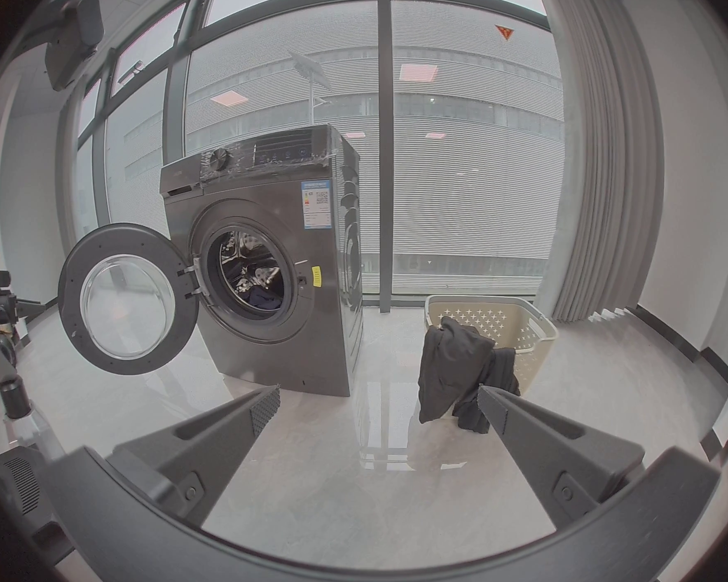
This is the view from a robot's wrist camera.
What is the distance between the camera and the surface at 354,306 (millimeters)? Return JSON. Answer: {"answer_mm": 763}
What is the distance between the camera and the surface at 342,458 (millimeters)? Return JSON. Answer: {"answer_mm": 536}
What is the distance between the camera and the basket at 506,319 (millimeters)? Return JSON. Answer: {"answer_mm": 684}
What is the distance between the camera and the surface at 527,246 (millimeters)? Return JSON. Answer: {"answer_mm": 1118}
